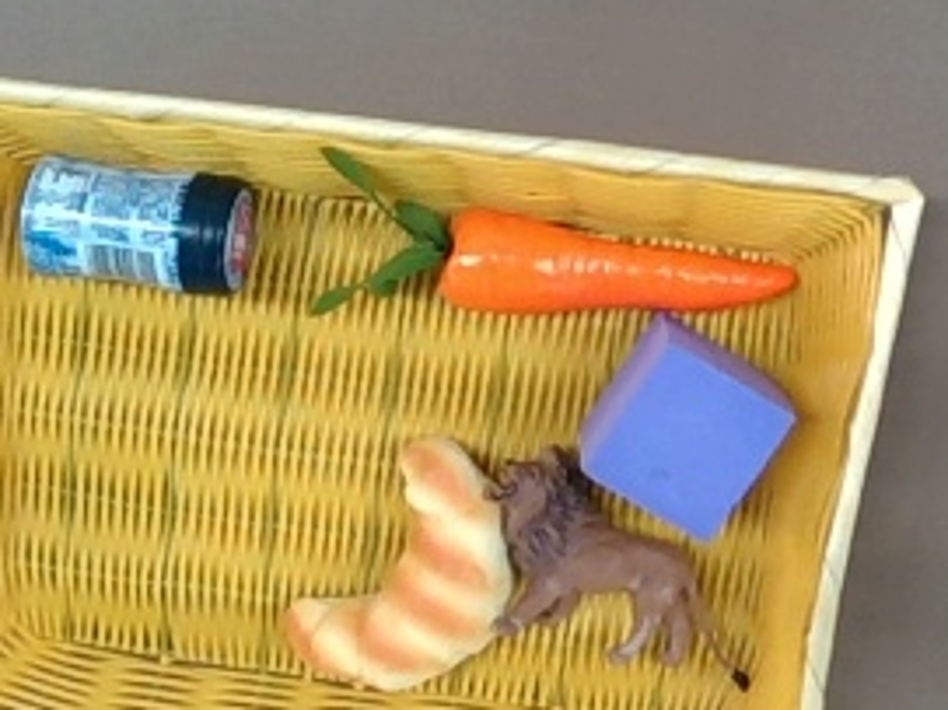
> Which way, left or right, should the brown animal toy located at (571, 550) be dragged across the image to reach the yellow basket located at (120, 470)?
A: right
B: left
B
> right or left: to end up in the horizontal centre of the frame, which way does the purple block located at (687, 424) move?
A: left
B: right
A
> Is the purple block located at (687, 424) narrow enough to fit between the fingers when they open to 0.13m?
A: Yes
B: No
A
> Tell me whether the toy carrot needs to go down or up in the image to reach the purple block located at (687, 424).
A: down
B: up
A
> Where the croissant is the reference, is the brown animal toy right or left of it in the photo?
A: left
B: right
B
